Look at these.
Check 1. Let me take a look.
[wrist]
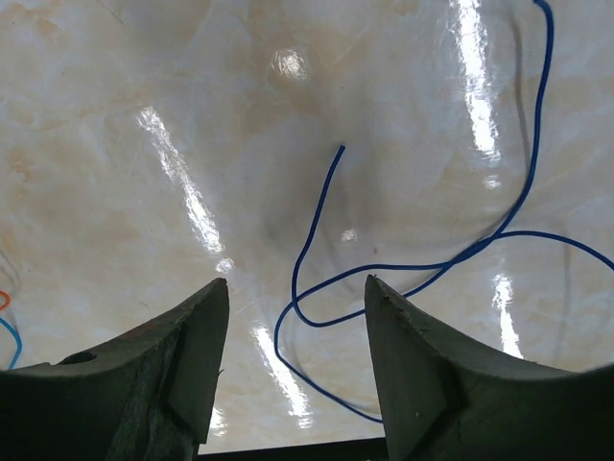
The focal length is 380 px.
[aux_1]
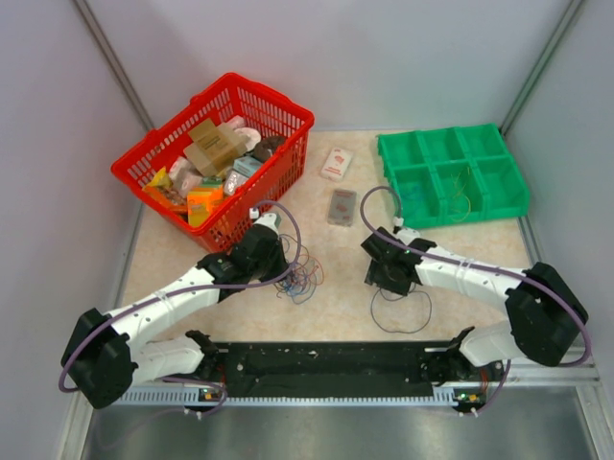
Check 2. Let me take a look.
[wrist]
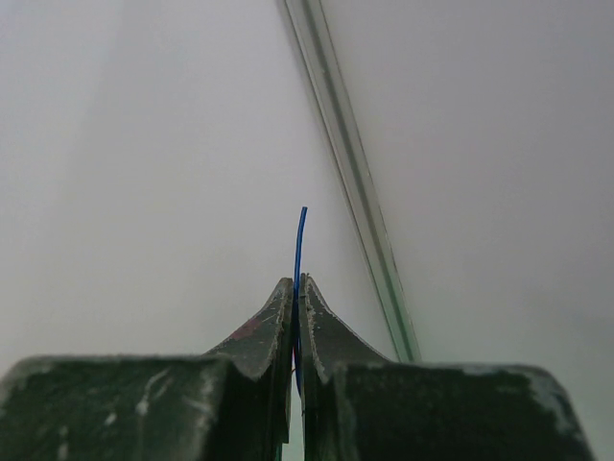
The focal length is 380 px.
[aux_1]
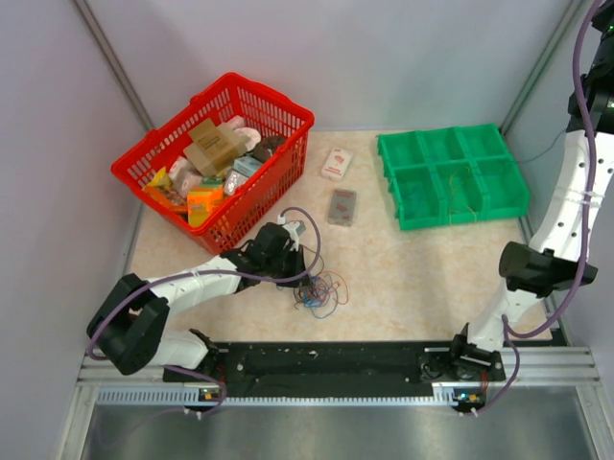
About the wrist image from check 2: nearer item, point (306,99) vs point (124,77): point (124,77)
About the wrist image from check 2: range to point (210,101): 16 inches
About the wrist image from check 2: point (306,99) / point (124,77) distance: 8 inches
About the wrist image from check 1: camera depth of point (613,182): 5 inches
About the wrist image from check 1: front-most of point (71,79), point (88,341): point (71,79)
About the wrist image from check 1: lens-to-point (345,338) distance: 7 inches
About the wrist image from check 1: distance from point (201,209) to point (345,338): 4 inches
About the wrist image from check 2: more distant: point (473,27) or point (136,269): point (136,269)
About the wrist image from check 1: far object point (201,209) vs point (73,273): point (73,273)
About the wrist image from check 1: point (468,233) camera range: 6 inches
